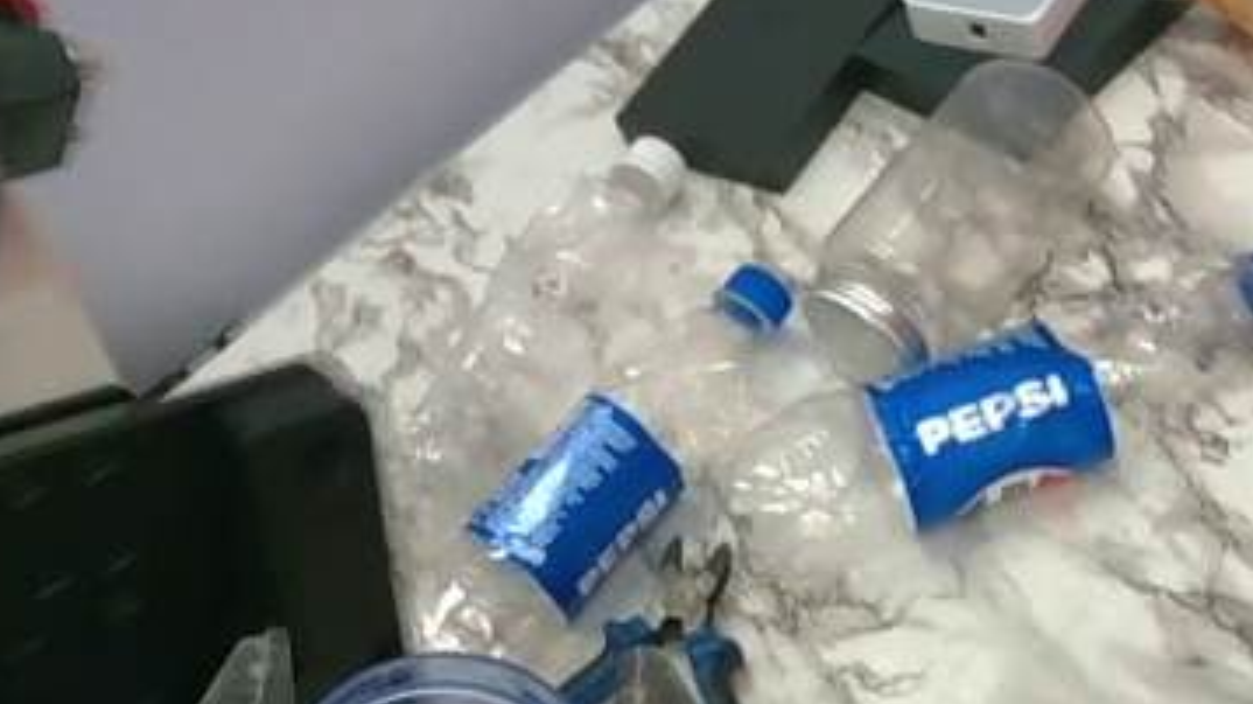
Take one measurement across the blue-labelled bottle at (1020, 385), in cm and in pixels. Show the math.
Actual size ≈ 5.8 cm
Edges: (999, 334), (1058, 476)
Apparent size = √((1058 - 999)² + (476 - 334)²) = 154 px
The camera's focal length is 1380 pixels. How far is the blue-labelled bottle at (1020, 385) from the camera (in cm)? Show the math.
Distance = focal length · actual size / apparent size = 1380 · 5.8 / 154 = 52.0 cm
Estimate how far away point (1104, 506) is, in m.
0.505
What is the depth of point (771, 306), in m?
0.584
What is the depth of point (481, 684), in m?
0.140
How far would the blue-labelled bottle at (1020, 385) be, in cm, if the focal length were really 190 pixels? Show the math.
Distance = focal length · actual size / apparent size = 190 · 5.8 / 154 = 7.2 cm
